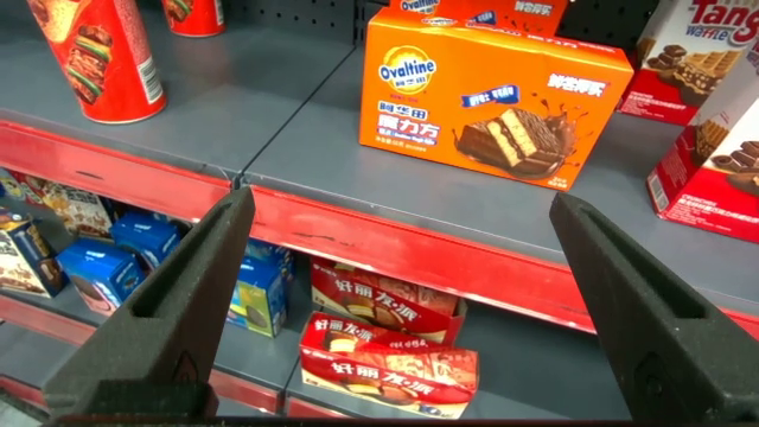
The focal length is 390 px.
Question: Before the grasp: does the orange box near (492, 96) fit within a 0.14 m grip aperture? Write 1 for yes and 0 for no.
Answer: 1

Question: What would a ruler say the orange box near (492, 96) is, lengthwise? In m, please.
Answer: 0.177

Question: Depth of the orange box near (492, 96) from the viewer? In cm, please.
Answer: 28.4

